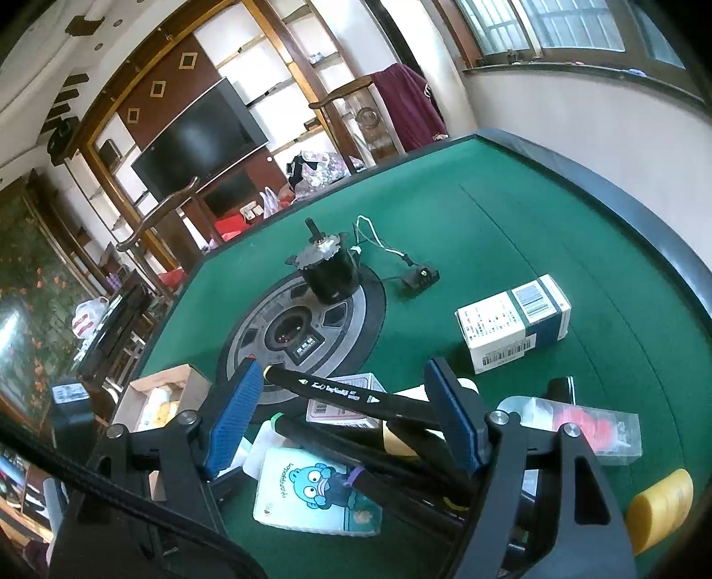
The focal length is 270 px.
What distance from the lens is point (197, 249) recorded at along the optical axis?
986mm

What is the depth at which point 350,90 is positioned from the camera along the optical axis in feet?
2.995

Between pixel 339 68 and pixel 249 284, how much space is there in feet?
6.192

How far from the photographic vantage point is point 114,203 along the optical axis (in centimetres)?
195.5

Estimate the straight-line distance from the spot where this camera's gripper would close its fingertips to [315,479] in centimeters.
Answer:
7.4

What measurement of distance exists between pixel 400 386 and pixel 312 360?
0.309 ft

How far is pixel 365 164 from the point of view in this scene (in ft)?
5.982

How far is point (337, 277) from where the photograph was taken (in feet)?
0.915

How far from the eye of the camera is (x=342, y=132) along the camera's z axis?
173.5 centimetres

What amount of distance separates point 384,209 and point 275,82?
189.6 cm

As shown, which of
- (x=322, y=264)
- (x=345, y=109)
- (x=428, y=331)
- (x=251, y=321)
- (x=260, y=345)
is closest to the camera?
(x=428, y=331)

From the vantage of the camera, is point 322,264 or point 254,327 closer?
point 322,264

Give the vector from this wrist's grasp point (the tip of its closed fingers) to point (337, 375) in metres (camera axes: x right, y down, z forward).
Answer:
(-0.005, 0.032, 0.096)

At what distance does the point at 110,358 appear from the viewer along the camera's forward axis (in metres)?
1.160

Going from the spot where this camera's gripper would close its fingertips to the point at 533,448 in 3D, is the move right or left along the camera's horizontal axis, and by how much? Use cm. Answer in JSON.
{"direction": "right", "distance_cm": 5.7}

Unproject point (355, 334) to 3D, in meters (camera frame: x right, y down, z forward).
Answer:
(0.012, 0.037, 0.250)

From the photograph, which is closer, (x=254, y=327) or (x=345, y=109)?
(x=254, y=327)

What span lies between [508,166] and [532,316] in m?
0.318

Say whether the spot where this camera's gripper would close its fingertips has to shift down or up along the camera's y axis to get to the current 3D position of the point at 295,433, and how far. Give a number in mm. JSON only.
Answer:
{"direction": "down", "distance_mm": 52}

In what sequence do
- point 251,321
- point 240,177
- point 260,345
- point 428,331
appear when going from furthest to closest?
point 240,177, point 251,321, point 260,345, point 428,331

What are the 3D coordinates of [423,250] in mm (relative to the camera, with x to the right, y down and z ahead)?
(89, -48, 290)

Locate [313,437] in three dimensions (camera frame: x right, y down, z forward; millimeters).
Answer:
(-17, 88, 152)

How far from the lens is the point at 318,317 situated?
29.1 centimetres

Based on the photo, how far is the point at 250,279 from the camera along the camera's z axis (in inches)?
17.86

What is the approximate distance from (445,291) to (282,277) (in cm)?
24.4

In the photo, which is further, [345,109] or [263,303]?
[345,109]

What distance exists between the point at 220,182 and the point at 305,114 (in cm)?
90.6
